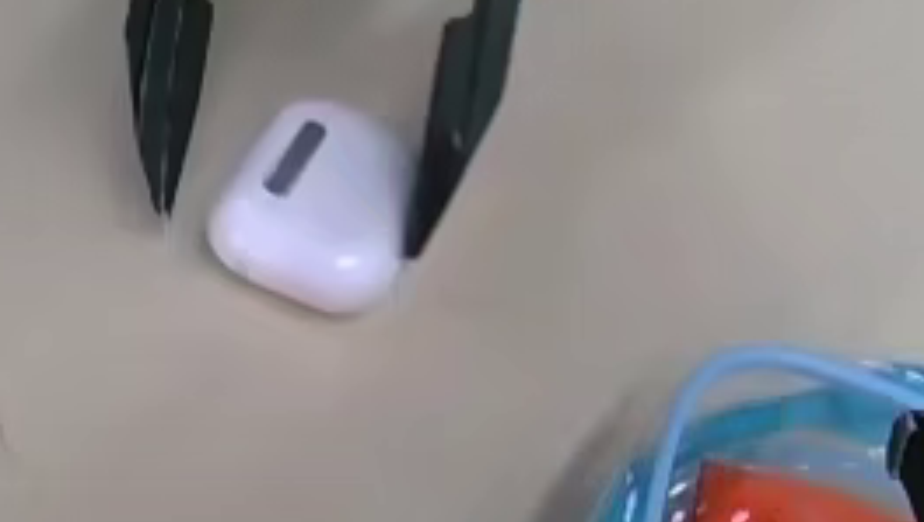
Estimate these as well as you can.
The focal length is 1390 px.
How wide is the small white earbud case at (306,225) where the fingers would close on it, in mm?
The physical width of the small white earbud case at (306,225) comes out to 39 mm.

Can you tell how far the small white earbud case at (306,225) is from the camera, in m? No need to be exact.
The distance between the lens and the small white earbud case at (306,225) is 0.30 m.

